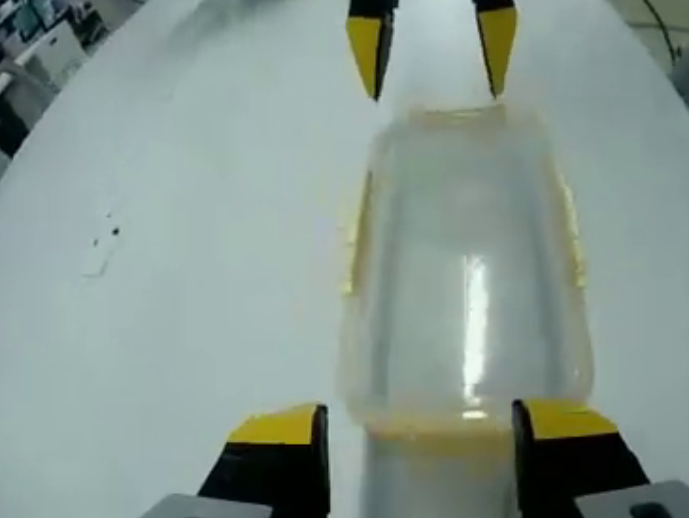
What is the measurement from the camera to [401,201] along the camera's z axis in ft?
0.975

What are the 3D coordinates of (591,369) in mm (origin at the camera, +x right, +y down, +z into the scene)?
(141, 69, 197)

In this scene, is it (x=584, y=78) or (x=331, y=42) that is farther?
(x=331, y=42)

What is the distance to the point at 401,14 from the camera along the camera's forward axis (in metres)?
0.457

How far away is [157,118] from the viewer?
0.483 m

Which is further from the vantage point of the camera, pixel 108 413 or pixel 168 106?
pixel 168 106

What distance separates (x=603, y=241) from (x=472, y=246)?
0.093 metres

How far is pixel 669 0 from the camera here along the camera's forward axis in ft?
5.130

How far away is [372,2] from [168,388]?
292 millimetres

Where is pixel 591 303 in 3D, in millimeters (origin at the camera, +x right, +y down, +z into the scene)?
(153, 31, 216)

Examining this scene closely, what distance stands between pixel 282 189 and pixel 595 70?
1.094 ft

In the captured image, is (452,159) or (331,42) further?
(331,42)

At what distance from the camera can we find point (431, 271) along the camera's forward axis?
26.2cm

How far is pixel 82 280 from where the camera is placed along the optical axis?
363 millimetres

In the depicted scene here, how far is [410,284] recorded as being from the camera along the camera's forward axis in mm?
261

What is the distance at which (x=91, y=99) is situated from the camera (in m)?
0.643

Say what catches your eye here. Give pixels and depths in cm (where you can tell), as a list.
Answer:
- clear plastic food container (467, 275)
- white table (163, 312): 30.8 cm

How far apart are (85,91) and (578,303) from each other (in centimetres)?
94.2
